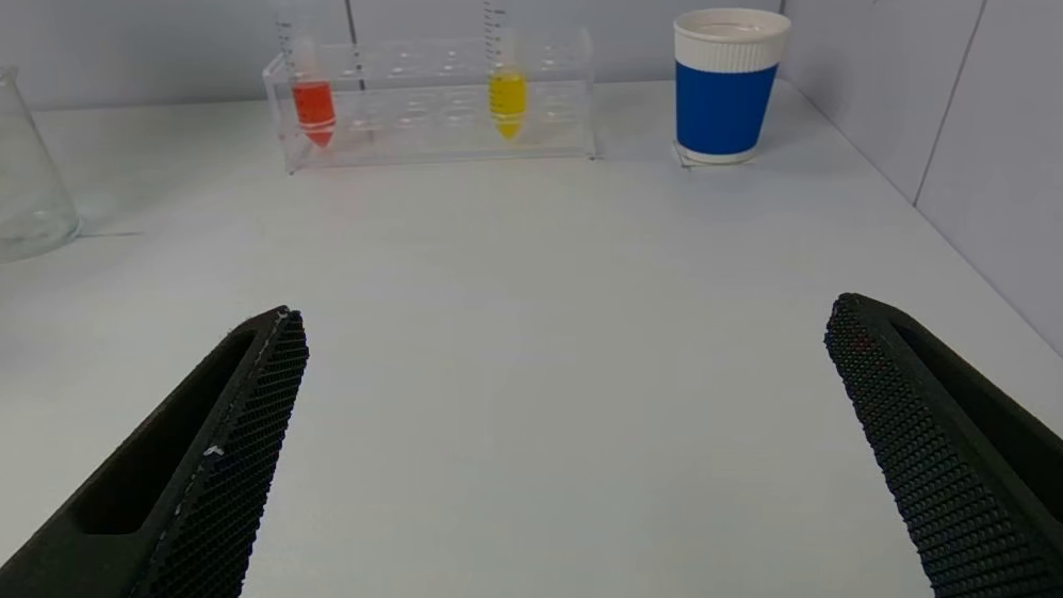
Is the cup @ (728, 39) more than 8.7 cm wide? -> nope
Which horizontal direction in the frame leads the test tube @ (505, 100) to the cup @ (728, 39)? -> right
